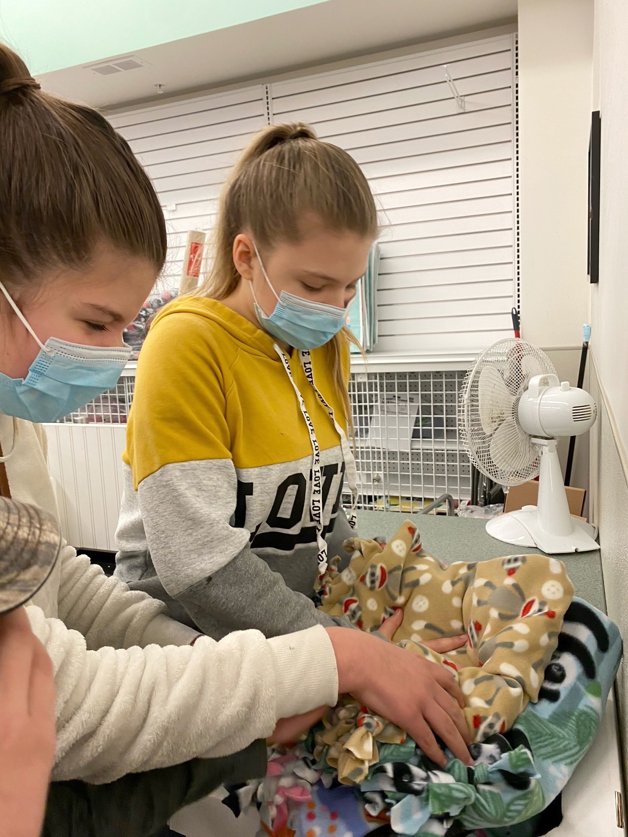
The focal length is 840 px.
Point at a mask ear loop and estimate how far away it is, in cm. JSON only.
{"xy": [265, 275], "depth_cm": 103.0}
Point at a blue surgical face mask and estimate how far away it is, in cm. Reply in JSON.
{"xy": [299, 318], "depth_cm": 103.6}
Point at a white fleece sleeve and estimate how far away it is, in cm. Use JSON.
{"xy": [175, 696], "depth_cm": 71.6}
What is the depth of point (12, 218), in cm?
75.5
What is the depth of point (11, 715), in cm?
51.1
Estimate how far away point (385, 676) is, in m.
0.785
